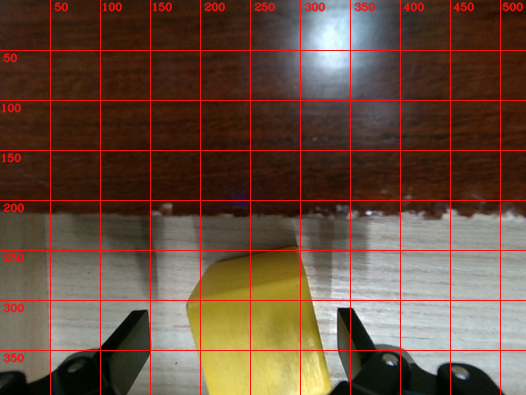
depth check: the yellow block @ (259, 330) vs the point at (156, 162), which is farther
yellow block @ (259, 330)

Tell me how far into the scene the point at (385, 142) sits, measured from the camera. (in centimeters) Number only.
7.8

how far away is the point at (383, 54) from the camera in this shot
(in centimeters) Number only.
7.6

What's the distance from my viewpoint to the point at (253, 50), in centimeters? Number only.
7.7

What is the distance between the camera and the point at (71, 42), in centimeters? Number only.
7.8

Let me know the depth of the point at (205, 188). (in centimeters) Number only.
7.9

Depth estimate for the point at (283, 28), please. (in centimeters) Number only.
7.7

